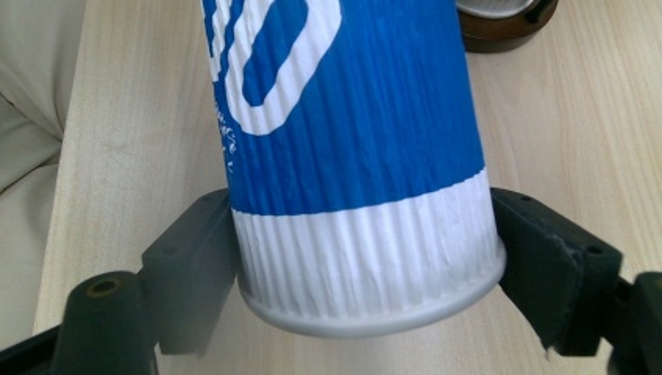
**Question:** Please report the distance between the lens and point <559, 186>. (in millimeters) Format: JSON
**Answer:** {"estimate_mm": 184}

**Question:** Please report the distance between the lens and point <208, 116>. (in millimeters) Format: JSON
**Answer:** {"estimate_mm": 173}

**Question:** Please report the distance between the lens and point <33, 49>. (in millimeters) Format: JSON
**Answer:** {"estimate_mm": 255}

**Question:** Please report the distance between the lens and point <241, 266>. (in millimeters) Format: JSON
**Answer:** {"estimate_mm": 84}

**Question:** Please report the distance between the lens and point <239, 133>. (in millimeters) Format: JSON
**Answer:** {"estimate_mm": 68}

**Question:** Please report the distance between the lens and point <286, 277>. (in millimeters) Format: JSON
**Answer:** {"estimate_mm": 68}

